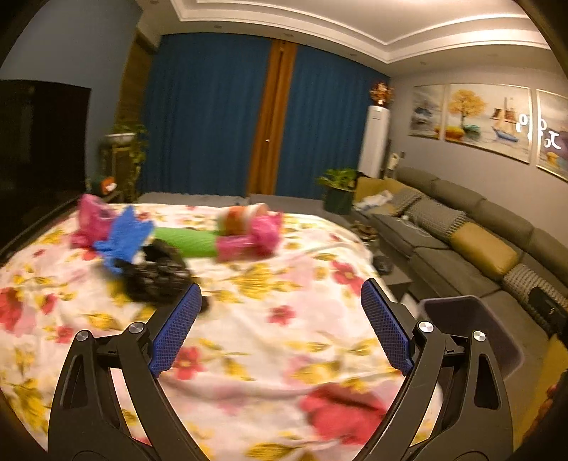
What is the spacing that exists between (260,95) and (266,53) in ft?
2.28

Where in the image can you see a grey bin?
(469, 319)

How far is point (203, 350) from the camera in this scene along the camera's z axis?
17.6 cm

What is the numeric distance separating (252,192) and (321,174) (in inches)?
41.87

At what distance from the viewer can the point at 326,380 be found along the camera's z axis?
0.482 ft

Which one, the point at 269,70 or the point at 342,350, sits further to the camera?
the point at 269,70

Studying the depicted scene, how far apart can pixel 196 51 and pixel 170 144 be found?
1.44m

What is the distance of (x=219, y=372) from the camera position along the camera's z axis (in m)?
0.16

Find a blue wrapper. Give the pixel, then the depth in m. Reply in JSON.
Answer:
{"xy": [126, 236], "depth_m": 0.292}

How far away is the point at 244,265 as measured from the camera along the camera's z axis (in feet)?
1.02

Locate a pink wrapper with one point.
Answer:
[91,222]

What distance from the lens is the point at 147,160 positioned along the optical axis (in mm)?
2559

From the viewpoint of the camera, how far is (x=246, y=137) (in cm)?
278.8

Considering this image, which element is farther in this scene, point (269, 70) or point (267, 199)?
point (269, 70)

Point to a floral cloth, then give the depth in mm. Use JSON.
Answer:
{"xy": [284, 319], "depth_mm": 214}

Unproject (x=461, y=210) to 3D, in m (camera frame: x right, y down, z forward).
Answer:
(1.755, -0.151, 1.576)

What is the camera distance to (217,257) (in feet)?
1.09

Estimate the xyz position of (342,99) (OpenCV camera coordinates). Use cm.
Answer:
(90.8, -191.5, 278.6)

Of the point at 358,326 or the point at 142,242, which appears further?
the point at 142,242

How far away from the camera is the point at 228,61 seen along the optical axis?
229.2 centimetres

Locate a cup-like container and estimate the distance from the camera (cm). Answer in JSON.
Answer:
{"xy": [243, 215], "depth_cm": 34.9}

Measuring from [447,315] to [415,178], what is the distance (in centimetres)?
247.5
